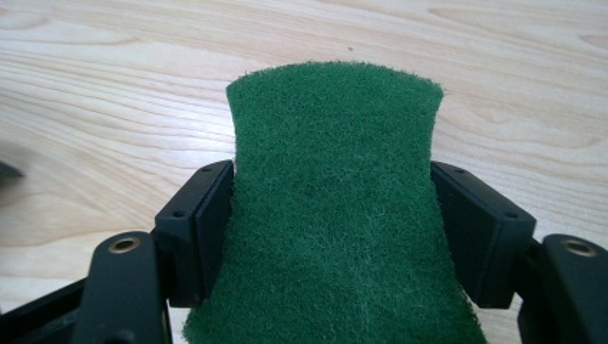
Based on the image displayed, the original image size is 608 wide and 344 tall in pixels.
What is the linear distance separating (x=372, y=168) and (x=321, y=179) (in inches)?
0.57

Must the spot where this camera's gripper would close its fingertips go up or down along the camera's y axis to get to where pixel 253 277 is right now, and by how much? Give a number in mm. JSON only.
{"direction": "down", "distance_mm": 20}

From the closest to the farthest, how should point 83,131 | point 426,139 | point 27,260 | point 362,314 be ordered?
1. point 362,314
2. point 426,139
3. point 27,260
4. point 83,131

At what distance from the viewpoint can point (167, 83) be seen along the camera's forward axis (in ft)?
0.537

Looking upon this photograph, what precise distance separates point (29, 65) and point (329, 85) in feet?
0.597

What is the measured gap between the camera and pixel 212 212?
77 mm

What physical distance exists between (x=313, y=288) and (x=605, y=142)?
15.3cm

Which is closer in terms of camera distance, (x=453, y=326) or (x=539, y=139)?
(x=453, y=326)

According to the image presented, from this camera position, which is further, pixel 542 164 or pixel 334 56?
pixel 334 56

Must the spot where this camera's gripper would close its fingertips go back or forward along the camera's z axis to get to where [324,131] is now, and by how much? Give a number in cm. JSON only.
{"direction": "back", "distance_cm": 2.0}

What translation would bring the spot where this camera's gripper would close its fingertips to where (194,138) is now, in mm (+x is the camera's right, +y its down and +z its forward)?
(-61, -23, 37)

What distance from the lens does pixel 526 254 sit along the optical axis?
6.7cm

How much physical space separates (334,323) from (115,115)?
0.147 metres

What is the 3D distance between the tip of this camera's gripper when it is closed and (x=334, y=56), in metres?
0.087

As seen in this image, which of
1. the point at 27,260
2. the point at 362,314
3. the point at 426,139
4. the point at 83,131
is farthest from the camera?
the point at 83,131

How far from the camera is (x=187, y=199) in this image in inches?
2.91

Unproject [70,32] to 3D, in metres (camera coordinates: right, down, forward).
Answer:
(-0.138, -0.083, 0.184)

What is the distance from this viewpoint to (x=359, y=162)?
0.088 metres

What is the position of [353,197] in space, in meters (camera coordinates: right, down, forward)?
(0.014, 0.007, 0.085)

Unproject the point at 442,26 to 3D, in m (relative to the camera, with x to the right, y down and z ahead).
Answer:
(0.077, -0.081, 0.172)

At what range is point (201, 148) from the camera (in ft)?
0.482

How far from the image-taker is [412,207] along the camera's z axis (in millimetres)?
85

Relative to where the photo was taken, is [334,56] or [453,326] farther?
[334,56]

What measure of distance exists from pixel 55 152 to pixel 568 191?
234mm

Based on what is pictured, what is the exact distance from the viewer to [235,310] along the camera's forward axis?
7.6cm

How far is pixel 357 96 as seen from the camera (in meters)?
0.098

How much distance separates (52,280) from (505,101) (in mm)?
216
